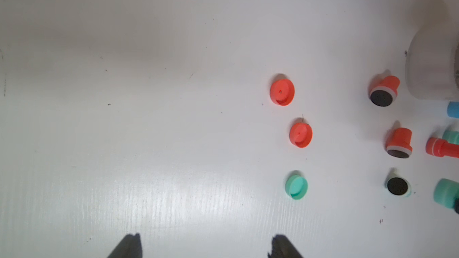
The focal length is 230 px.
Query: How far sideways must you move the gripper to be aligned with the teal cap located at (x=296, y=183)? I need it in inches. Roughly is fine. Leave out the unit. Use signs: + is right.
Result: +4
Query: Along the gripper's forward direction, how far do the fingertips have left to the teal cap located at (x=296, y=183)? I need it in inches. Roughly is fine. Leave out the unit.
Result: 6
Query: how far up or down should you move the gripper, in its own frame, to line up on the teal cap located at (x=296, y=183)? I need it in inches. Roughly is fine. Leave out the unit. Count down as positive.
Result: +4
